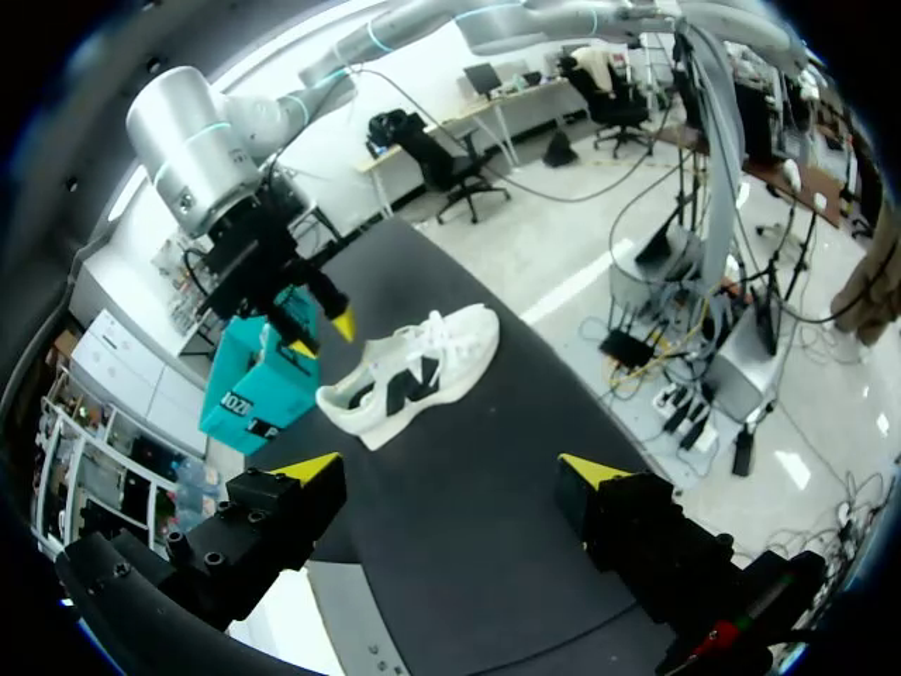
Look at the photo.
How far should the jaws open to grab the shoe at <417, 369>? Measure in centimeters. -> Roughly 11.5 cm.
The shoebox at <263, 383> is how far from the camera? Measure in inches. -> Roughly 19.0 in.
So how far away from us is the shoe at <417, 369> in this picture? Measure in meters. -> Roughly 0.391 m.
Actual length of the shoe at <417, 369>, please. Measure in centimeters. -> Roughly 27.6 cm.
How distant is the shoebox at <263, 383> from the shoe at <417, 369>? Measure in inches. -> Roughly 12.9 in.
